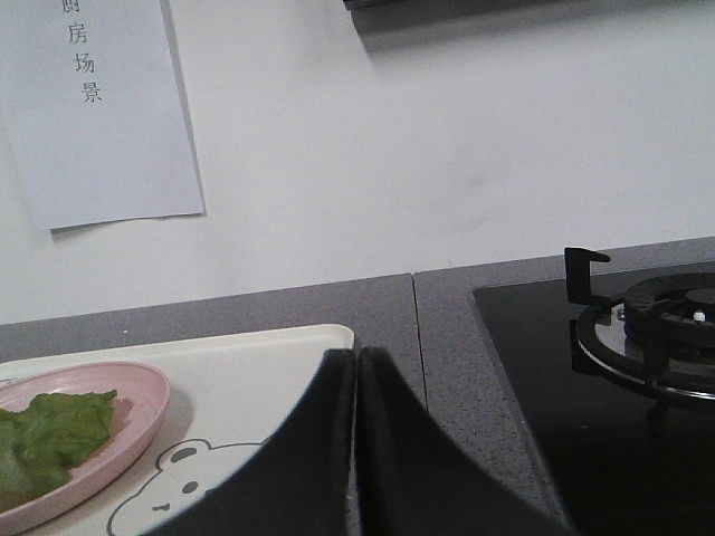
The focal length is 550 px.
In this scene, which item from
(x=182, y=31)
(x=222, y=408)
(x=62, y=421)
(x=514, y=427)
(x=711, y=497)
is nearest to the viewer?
(x=711, y=497)

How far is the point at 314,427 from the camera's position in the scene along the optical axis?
0.08 m

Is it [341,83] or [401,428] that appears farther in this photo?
[341,83]

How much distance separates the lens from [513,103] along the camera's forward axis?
65.2cm

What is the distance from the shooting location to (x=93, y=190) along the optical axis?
2.250 ft

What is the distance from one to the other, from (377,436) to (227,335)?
47.9cm

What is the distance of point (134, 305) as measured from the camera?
0.72 meters

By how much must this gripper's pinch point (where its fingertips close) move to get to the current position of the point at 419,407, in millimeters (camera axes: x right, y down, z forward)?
(10, -4, -28)

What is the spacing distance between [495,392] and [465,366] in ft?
0.15

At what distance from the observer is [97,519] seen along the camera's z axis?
1.065 ft

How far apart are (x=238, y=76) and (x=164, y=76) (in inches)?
3.36

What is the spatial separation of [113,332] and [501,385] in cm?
45.3

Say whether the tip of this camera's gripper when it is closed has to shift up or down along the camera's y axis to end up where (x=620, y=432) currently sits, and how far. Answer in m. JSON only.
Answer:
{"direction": "down", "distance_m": 0.080}

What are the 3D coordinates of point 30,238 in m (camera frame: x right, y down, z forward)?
(-0.411, -0.013, 0.707)

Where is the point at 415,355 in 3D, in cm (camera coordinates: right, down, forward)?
(5.0, 9.2, 47.4)

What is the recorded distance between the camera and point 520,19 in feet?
2.07

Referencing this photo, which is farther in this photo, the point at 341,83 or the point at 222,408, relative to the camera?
the point at 341,83

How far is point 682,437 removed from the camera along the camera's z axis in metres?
0.32

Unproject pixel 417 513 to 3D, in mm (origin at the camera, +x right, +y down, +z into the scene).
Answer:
(7, 30, 62)

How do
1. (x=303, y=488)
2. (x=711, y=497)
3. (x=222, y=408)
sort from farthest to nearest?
(x=222, y=408)
(x=711, y=497)
(x=303, y=488)

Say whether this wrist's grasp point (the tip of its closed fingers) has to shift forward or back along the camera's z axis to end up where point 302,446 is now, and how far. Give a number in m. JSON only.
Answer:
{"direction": "back", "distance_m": 0.042}

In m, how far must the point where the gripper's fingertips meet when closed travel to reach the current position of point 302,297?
0.55

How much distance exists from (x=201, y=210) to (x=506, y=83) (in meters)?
0.40

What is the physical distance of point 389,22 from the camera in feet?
2.09

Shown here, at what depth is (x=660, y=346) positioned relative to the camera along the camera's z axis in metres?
0.40

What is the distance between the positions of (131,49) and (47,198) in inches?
8.30

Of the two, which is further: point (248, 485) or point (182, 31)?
point (182, 31)
